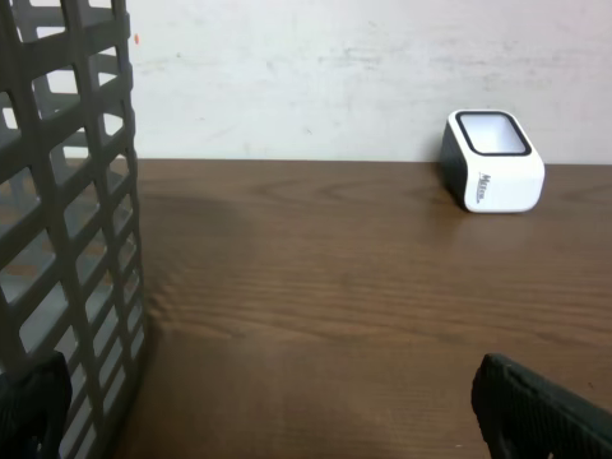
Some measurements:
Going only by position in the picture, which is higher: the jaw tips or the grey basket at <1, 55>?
the grey basket at <1, 55>
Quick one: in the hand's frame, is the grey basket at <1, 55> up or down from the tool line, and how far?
0.066 meters up
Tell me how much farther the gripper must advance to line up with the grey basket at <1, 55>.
0.051 meters
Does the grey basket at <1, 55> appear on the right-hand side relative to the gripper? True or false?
false
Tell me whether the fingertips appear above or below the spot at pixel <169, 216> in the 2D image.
below
